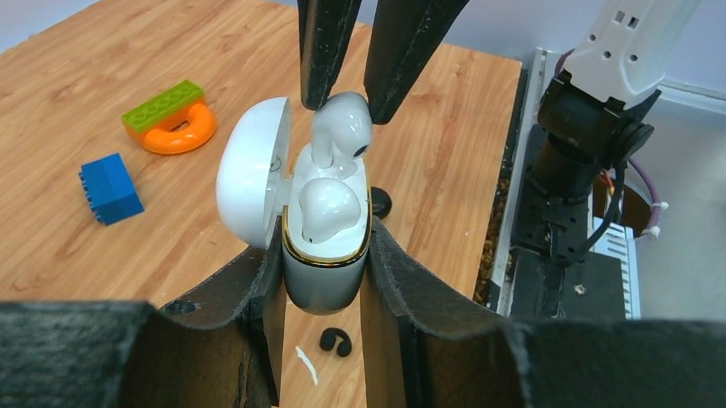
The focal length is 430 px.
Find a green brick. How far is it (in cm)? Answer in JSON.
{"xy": [162, 106], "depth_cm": 50.2}
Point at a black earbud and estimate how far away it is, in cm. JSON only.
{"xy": [327, 339], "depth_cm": 34.7}
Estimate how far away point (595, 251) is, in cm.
42.2
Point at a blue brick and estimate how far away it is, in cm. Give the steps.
Position in the image: (110, 189)
Opposite edges: (97, 159), (121, 220)
Size in the image = sqrt((121 - 97)^2 + (220 - 159)^2) = 66 px
True size: about 6.9 cm
Depth = focal length * true size / size in the image = 430 * 6.9 / 66 = 45.0 cm
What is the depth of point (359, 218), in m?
0.110
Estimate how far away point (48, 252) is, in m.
0.397
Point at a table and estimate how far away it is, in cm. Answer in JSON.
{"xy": [20, 229], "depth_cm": 41.3}
